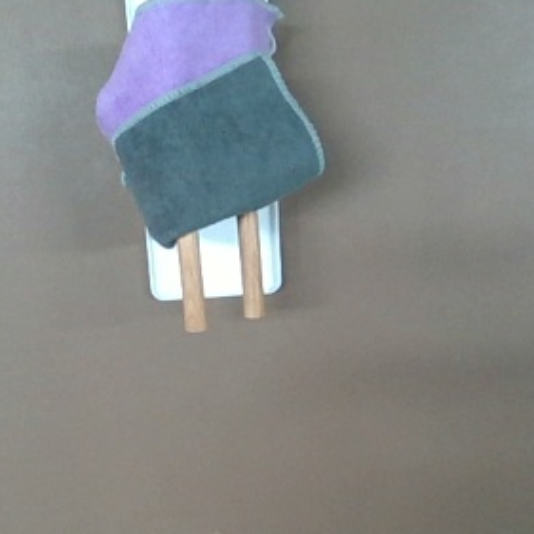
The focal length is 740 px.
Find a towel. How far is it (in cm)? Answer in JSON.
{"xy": [209, 132], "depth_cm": 44.7}
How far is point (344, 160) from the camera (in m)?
0.579
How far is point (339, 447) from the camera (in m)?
0.639
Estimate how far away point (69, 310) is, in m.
0.612
